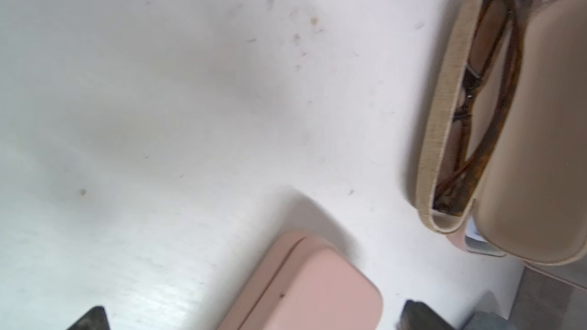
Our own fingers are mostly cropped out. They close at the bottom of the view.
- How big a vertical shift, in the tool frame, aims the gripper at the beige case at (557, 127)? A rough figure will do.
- 2 cm up
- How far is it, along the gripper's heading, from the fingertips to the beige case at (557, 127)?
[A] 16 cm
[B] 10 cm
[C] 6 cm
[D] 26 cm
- B
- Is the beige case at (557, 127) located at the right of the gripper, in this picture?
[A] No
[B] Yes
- B
